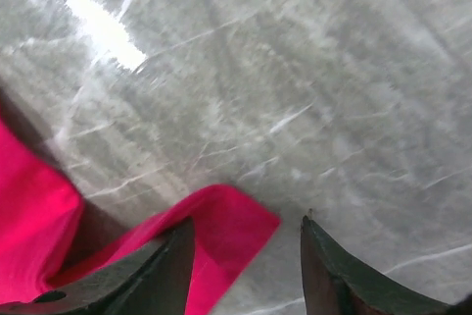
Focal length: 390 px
axial distance tip to the cloth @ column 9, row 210 = 0.006 m
the cloth left/right from fingers = left 0.095 m
